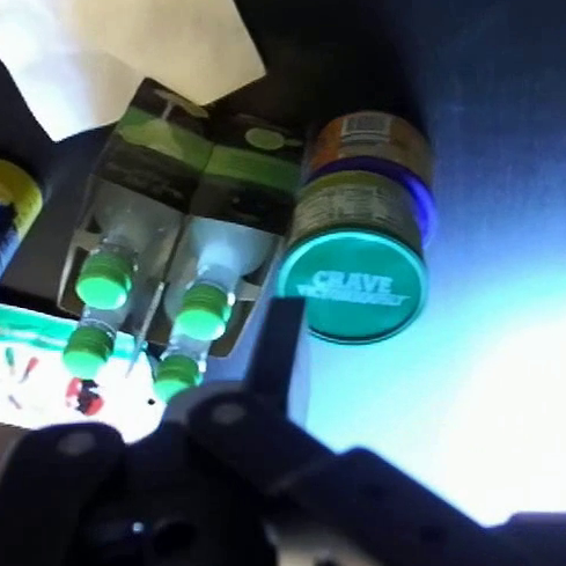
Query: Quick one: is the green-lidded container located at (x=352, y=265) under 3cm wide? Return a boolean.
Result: False
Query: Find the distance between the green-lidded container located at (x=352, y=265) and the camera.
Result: 45.8cm
